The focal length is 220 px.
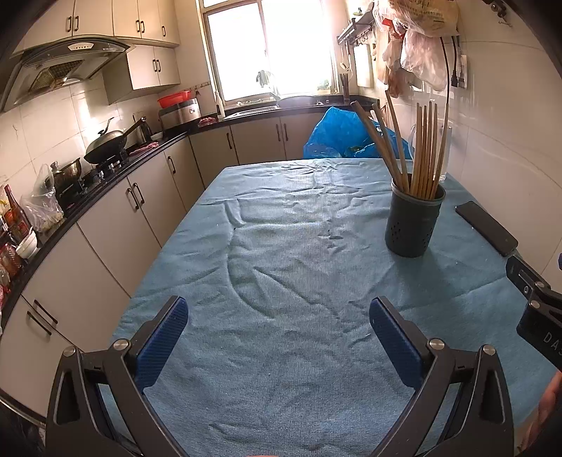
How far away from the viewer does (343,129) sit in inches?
30.81

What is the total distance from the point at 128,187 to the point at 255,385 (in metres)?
1.11

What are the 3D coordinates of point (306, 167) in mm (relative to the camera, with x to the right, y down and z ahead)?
(78, -190, 578)

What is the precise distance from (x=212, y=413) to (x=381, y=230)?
0.35 m

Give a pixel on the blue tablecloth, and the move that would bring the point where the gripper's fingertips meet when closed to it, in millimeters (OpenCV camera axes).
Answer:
(281, 246), offset (4, -17, 207)

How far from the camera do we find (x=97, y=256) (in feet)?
2.26

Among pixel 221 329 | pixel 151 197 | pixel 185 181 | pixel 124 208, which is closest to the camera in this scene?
pixel 221 329

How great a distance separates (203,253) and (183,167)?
1.33 m

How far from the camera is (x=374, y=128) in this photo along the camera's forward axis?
0.688ft

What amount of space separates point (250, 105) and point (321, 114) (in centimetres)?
80.2

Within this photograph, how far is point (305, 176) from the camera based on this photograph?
1.736 ft

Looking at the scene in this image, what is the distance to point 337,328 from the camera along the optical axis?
0.22 metres

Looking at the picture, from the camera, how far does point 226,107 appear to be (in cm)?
185.5

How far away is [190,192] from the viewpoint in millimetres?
1529

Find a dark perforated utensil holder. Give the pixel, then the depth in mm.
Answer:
[413, 221], 243 mm

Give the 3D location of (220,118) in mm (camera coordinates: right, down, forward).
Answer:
(-502, -997, 1614)

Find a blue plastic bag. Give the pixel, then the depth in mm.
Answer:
(337,135), 790 mm

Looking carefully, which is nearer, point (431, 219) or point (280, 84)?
point (431, 219)

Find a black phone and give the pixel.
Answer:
[486, 227]

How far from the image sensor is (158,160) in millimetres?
1130

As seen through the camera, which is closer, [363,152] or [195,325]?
[195,325]
